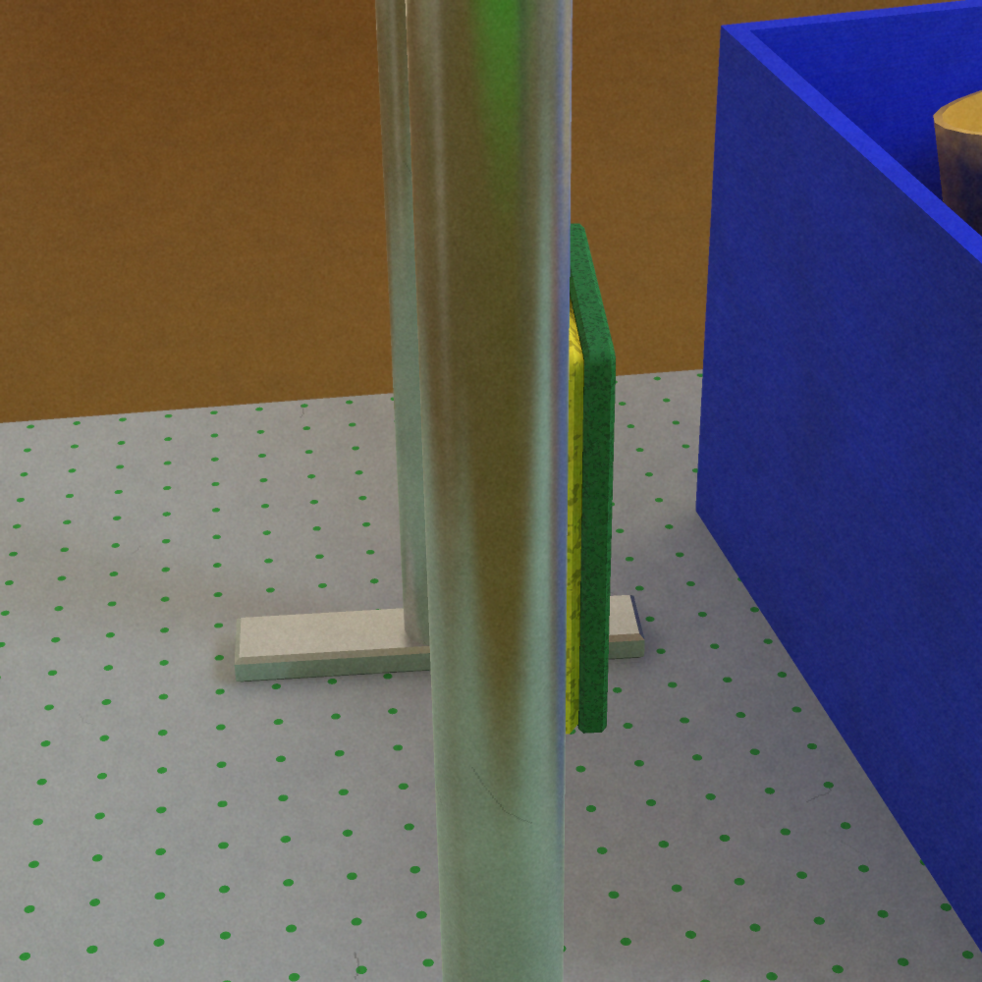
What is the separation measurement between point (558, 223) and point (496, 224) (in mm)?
12

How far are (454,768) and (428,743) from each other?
1.099 ft

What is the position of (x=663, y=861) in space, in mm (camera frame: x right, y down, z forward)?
(59, 128, 665)

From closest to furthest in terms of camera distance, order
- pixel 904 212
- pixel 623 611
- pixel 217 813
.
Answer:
pixel 904 212 < pixel 217 813 < pixel 623 611

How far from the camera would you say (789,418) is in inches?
28.52

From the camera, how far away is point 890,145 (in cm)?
77.0

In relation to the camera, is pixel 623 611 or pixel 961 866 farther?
pixel 623 611

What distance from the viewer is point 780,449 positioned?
738mm

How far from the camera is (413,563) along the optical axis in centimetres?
73.3

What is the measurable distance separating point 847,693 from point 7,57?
10.730 ft

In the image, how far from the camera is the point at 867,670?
0.69 meters

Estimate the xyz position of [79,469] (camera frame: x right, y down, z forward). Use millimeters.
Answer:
(-189, -10, 887)

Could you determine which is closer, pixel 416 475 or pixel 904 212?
pixel 904 212

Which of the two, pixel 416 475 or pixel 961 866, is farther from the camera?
pixel 416 475

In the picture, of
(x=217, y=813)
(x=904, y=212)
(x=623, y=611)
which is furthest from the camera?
(x=623, y=611)

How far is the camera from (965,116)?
70.1 centimetres

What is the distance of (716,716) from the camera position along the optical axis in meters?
0.73

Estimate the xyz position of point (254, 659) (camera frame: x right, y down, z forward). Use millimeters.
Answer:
(-91, 65, 746)

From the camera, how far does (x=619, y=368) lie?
2608 mm

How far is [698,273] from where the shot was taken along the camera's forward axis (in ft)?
9.35

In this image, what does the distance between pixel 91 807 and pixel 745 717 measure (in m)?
0.24

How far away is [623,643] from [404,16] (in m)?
0.27

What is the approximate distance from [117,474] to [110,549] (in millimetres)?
61
